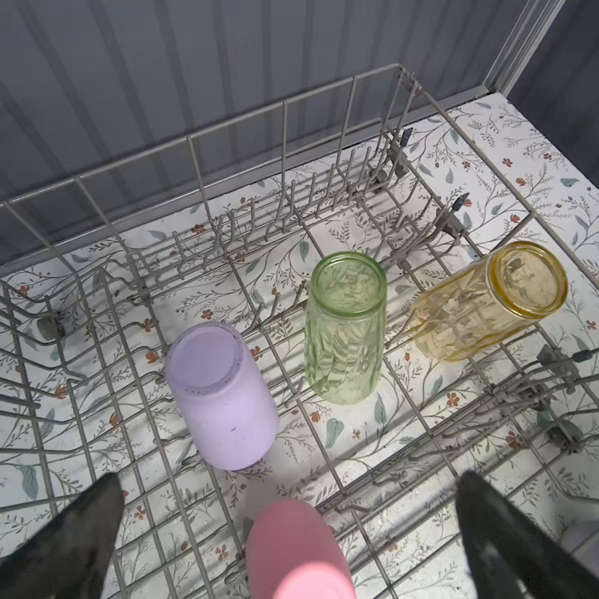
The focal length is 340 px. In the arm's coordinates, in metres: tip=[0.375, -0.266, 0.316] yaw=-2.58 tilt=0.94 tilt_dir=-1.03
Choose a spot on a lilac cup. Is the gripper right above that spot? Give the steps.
Lilac cup: at (216, 383)
Spot straight below the gripper: (281, 484)
Offset right in the image ≈ -0.046 m
Offset up in the image ≈ 0.058 m
Image right, in the arm's axes = (cos(yaw), sin(yaw)) = (cos(-2.58), sin(-2.58)) = (-0.846, -0.533)
Image up, in the arm's axes = (-sin(yaw), cos(yaw)) = (0.533, -0.846)
Move = offset right × image right + offset up × image up = -0.046 × (-0.846, -0.533) + 0.058 × (0.533, -0.846) = (0.070, -0.025) m
Target = tip + move = (0.375, -0.266) + (0.070, -0.025) = (0.445, -0.291) m
Length of the move = √(0.070² + (-0.025)²) = 0.074 m
Lined up (within 0.02 m)? 0.074 ≥ 0.02, so no
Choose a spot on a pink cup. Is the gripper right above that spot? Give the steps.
Pink cup: at (296, 560)
Spot straight below the gripper: (281, 484)
Offset right in the image ≈ 0.009 m
Offset up in the image ≈ -0.041 m
Image right, in the arm's axes = (cos(yaw), sin(yaw)) = (cos(-2.58), sin(-2.58)) = (-0.846, -0.533)
Image up, in the arm's axes = (-sin(yaw), cos(yaw)) = (0.533, -0.846)
Move = offset right × image right + offset up × image up = 0.009 × (-0.846, -0.533) + (-0.041) × (0.533, -0.846) = (-0.029, 0.030) m
Target = tip + move = (0.375, -0.266) + (-0.029, 0.030) = (0.346, -0.236) m
Length of the move = √((-0.029)² + 0.030²) = 0.042 m
Lined up (within 0.02 m)? 0.042 ≥ 0.02, so no
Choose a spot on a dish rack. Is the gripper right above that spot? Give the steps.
Dish rack: at (63, 390)
Spot straight below the gripper: (281, 484)
Offset right in the image ≈ -0.256 m
Offset up in the image ≈ 0.093 m
Image right, in the arm's axes = (cos(yaw), sin(yaw)) = (cos(-2.58), sin(-2.58)) = (-0.846, -0.533)
Image up, in the arm's axes = (-sin(yaw), cos(yaw)) = (0.533, -0.846)
Move = offset right × image right + offset up × image up = -0.256 × (-0.846, -0.533) + 0.093 × (0.533, -0.846) = (0.266, 0.058) m
Target = tip + move = (0.375, -0.266) + (0.266, 0.058) = (0.641, -0.208) m
Length of the move = √(0.266² + 0.058²) = 0.272 m
Lined up (within 0.02 m)? 0.272 ≥ 0.02, so no
